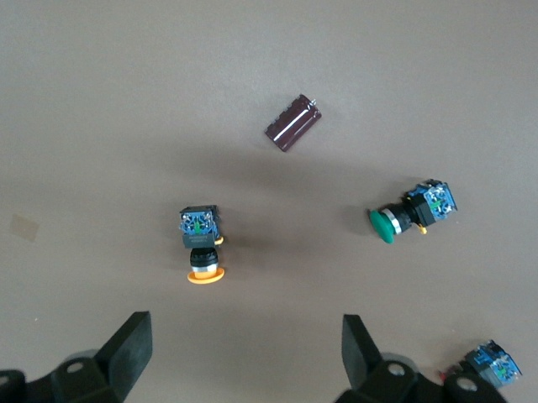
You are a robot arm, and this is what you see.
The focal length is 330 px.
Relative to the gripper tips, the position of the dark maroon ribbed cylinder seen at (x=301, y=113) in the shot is higher.
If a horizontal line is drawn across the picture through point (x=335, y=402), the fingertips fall above it.
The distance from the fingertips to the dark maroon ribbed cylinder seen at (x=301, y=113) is 8.1 in.
